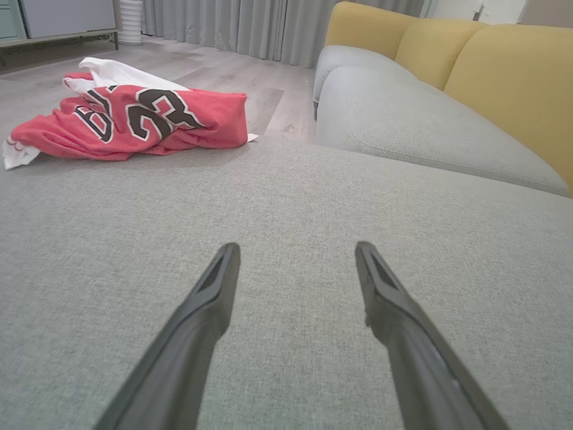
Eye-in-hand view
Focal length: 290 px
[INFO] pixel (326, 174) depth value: 347mm.
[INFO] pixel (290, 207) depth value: 276mm.
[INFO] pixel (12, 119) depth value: 1194mm.
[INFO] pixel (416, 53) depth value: 1993mm.
